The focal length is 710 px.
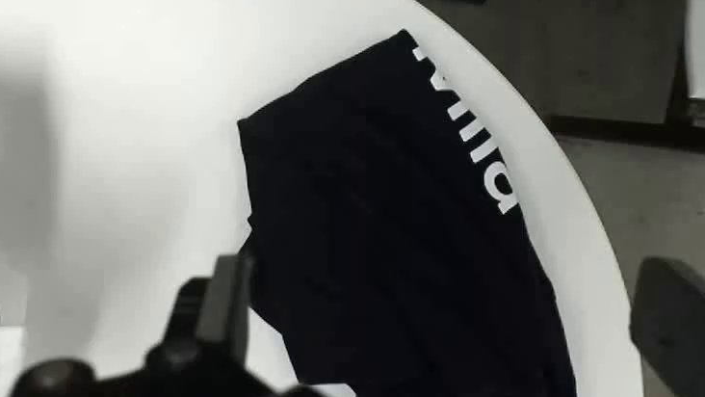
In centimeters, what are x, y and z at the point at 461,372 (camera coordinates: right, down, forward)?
(9.0, 14.5, 59.5)

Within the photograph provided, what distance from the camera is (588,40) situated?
1.377 meters

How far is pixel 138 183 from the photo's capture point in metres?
0.569

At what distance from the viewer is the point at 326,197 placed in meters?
0.576

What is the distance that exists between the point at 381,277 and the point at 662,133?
0.690m

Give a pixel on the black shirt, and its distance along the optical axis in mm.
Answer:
(381,240), 583 mm

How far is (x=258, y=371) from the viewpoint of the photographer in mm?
596

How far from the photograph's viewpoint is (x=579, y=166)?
1411 millimetres

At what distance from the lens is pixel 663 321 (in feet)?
0.507

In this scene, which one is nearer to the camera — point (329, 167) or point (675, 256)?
point (329, 167)

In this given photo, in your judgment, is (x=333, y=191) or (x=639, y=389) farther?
(x=639, y=389)

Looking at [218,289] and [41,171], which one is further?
[41,171]

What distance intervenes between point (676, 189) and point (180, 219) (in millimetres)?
1162

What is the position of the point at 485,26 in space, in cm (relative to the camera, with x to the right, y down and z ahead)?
(24.7, -32.1, 134.1)

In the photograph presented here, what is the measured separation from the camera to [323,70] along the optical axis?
579 millimetres

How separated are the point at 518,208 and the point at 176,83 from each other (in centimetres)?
29.8

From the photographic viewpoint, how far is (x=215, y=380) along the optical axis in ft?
0.355

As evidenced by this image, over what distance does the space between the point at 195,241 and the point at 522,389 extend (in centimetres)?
29.8
